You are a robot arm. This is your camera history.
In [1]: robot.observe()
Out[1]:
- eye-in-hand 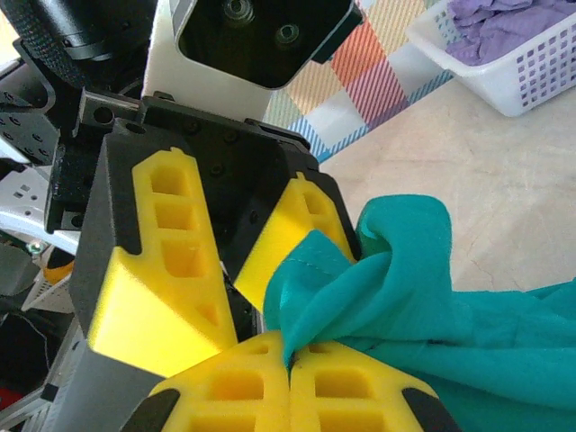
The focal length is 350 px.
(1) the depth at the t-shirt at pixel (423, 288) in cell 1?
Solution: The camera is 9.2 cm from the t-shirt at pixel (423, 288) in cell 1.
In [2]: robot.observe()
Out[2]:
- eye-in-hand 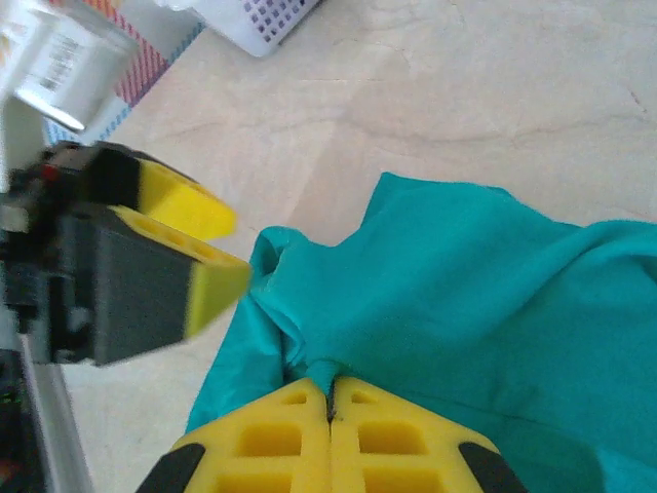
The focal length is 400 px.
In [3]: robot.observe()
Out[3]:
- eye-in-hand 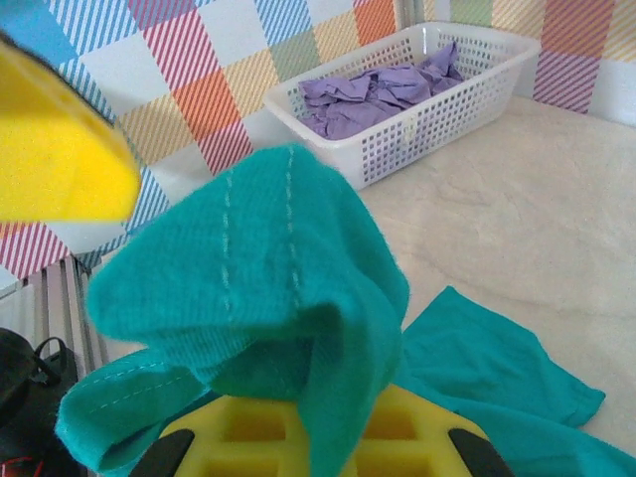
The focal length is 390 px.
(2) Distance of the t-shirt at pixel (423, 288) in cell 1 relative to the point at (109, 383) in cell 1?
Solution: I get 67.0 cm.
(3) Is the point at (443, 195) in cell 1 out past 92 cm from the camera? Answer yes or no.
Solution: No.
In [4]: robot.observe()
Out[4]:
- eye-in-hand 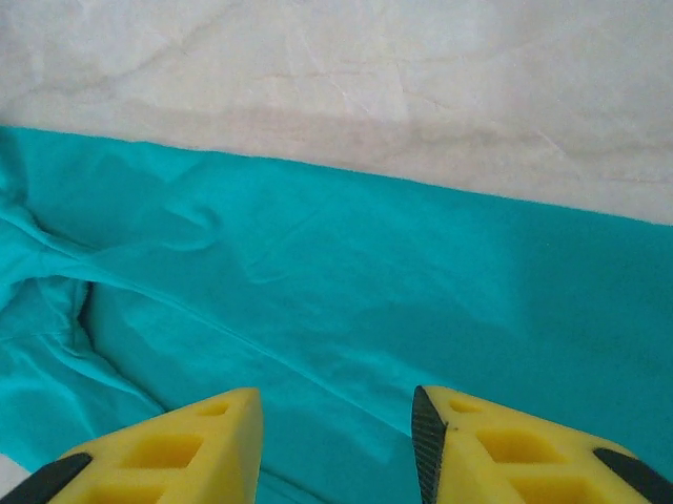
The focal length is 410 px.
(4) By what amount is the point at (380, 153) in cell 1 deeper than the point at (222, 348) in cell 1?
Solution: 48.8 cm farther.
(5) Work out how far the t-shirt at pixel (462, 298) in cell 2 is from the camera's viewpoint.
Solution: The camera is 20.3 cm from the t-shirt at pixel (462, 298) in cell 2.
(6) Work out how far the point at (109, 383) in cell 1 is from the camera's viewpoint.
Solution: It's roughly 60.5 cm from the lens.
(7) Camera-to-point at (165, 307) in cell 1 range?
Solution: Somewhere near 7.7 cm.
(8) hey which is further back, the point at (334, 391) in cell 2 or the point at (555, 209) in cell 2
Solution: The point at (555, 209) in cell 2, it's more distant.
